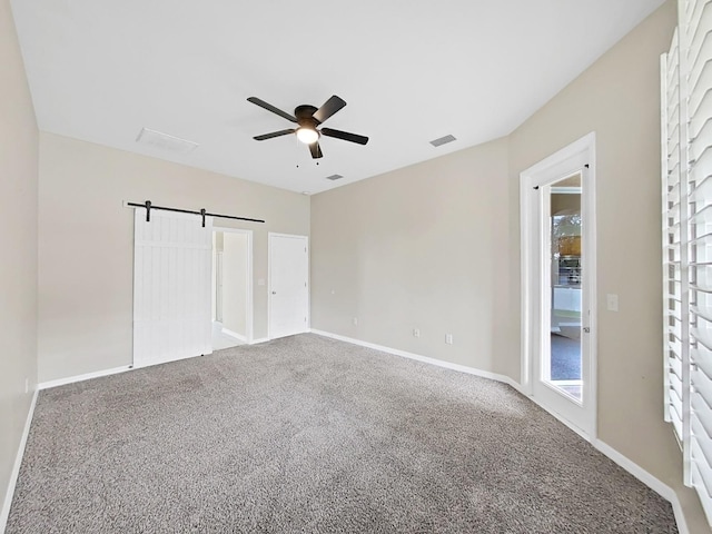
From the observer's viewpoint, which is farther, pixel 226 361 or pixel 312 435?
pixel 226 361

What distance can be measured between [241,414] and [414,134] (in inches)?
138

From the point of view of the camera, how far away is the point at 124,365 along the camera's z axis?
3705 millimetres

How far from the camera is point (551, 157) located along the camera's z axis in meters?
2.61

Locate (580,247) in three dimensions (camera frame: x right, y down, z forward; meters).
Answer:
(1.99, -0.17, 2.46)

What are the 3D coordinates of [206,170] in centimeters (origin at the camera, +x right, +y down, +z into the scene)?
(-240, -154, 446)

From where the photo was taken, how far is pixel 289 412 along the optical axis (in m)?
2.66

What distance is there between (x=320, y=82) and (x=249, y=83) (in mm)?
611

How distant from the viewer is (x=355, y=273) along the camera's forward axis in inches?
201

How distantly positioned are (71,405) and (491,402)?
422 cm

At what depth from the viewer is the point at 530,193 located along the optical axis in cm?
299

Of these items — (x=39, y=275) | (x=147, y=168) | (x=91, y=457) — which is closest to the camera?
(x=91, y=457)

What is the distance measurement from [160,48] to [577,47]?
118 inches

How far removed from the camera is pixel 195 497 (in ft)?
5.41

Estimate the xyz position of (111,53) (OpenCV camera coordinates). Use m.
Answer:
(-1.80, -1.57, 2.05)

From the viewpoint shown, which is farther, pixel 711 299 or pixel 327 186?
pixel 327 186

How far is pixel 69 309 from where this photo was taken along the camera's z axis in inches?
131

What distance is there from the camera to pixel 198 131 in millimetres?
3221

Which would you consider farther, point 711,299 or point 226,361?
point 226,361

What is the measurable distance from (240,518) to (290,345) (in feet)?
11.3

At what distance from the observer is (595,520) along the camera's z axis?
4.99 feet

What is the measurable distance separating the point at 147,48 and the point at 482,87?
265 centimetres

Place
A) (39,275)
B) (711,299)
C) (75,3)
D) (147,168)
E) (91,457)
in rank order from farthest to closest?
(147,168), (39,275), (91,457), (75,3), (711,299)
